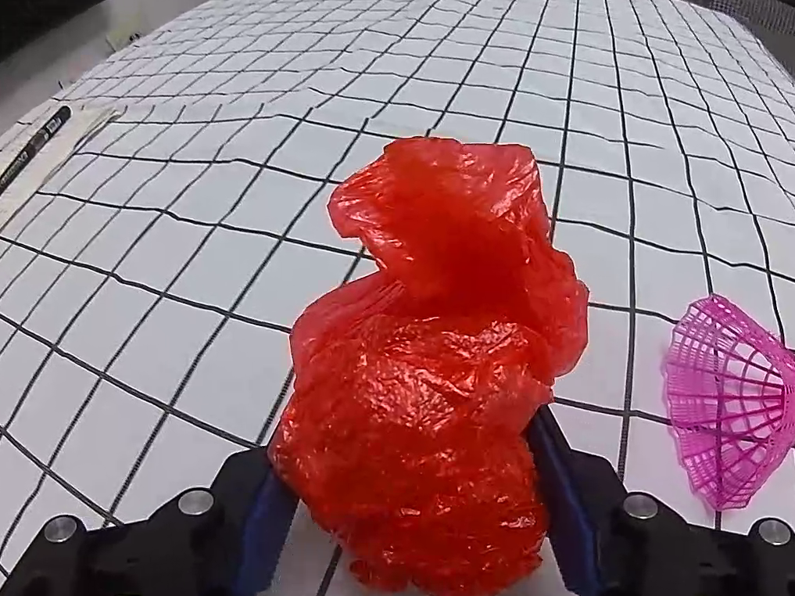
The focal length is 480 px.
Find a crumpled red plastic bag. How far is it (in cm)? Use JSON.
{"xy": [425, 385], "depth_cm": 8.3}
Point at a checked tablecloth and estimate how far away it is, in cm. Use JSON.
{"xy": [184, 276], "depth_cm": 19.7}
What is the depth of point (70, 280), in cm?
19.8
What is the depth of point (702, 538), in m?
0.065
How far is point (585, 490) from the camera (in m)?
0.079
